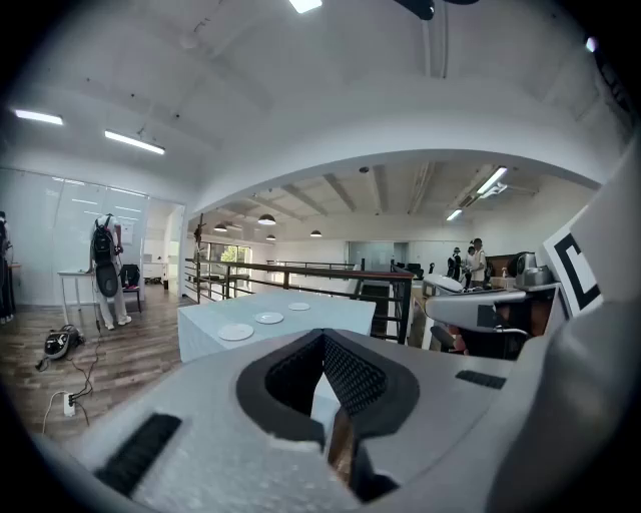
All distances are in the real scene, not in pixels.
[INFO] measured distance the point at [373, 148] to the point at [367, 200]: 15.5 ft.
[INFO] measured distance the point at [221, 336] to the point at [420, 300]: 5.3 ft.
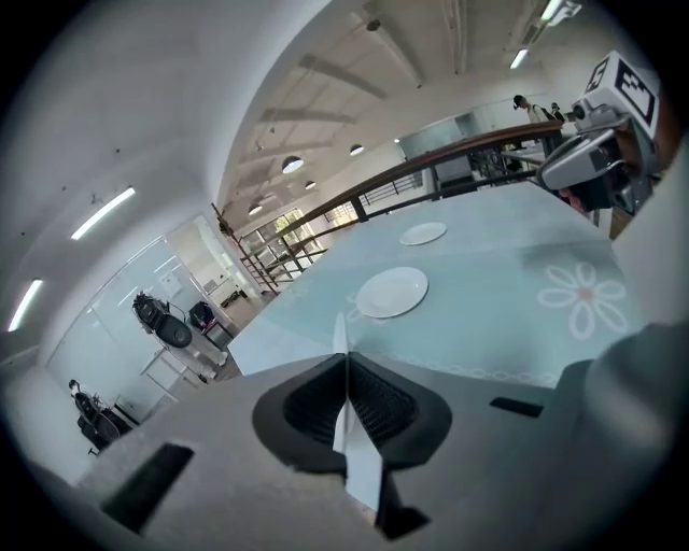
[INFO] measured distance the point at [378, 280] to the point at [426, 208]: 1.8 ft.
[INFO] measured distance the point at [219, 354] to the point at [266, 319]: 7.7 ft.
